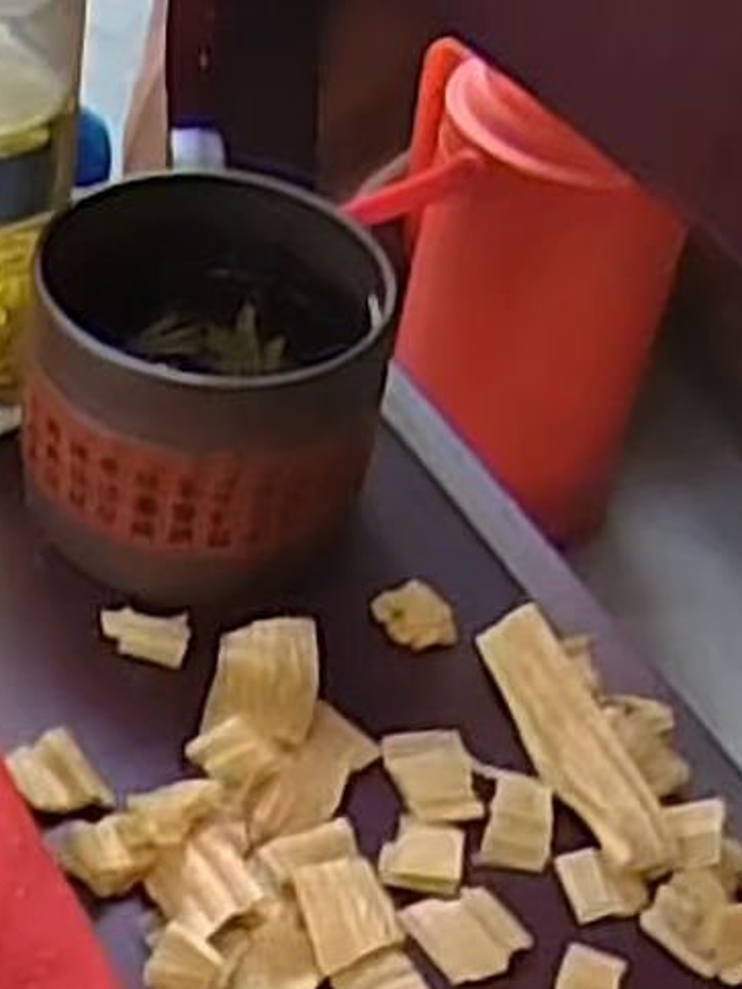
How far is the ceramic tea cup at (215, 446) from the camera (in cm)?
44.4
